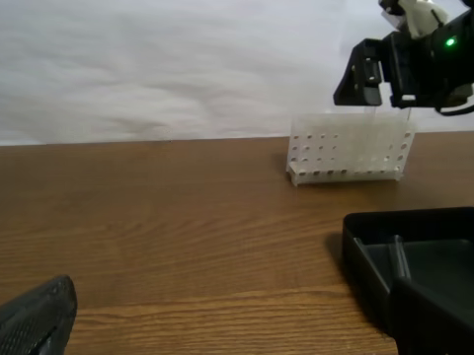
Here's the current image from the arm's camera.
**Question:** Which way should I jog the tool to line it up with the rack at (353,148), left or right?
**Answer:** Right.

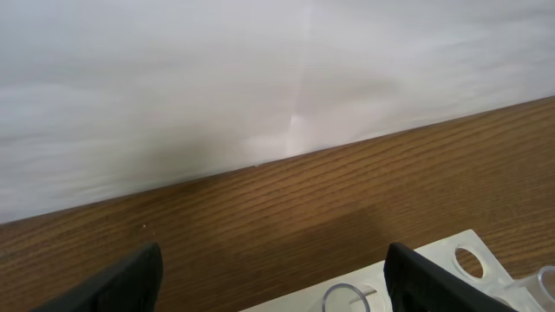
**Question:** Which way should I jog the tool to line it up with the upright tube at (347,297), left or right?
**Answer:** Right.

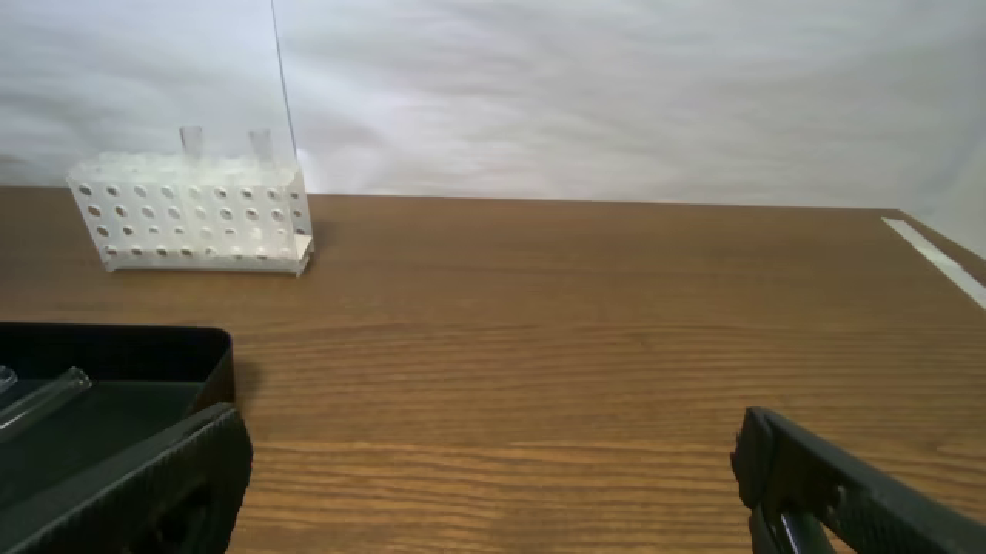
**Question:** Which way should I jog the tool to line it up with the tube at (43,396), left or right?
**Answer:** Left.

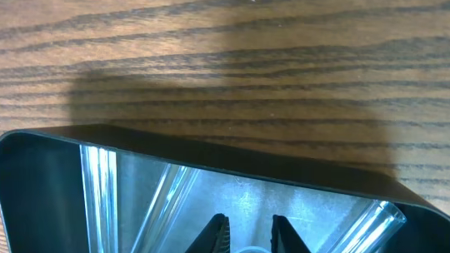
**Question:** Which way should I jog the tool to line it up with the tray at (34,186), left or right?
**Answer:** Left.

